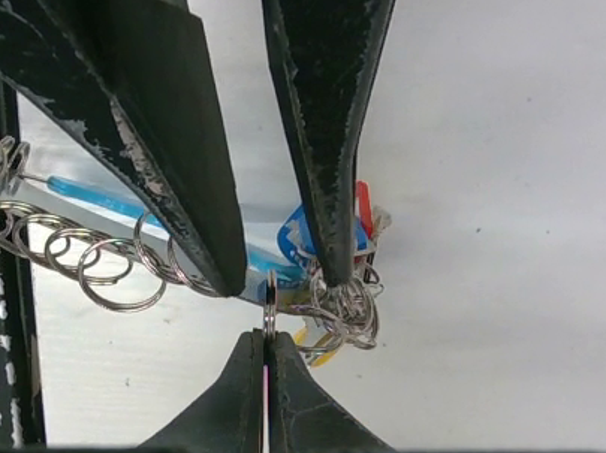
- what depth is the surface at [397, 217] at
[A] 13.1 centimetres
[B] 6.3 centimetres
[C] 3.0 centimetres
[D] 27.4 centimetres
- D
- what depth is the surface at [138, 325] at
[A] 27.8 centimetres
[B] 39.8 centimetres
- A
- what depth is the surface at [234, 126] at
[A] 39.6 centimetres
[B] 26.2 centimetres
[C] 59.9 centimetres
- B
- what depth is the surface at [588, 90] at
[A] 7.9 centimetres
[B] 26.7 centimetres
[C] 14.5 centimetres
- B
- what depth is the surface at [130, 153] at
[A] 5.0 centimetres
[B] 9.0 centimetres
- B
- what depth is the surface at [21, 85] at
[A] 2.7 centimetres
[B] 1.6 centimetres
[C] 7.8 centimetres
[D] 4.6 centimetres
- C
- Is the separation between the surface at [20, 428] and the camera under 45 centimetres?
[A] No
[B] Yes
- B
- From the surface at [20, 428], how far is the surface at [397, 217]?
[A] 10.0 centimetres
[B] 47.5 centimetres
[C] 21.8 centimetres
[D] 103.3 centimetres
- C
